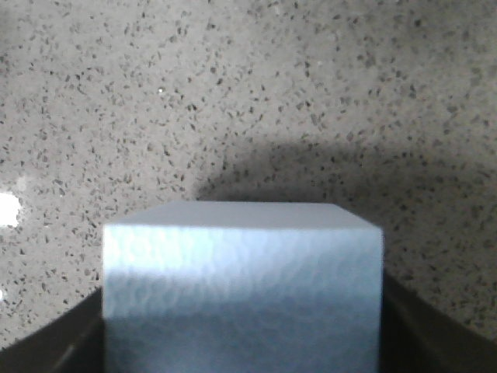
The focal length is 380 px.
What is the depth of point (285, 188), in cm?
14.6
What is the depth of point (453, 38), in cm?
13.2
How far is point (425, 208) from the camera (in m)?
0.14
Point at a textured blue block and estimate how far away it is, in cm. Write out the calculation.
Pixel: (218, 287)
Opposite edges: (103, 287), (380, 287)
Apparent span = 380 - 103 = 277 px
Real span ≈ 5.7 cm
Depth = focal length · real span / apparent span = 380 · 5.7 / 277 = 7.8 cm
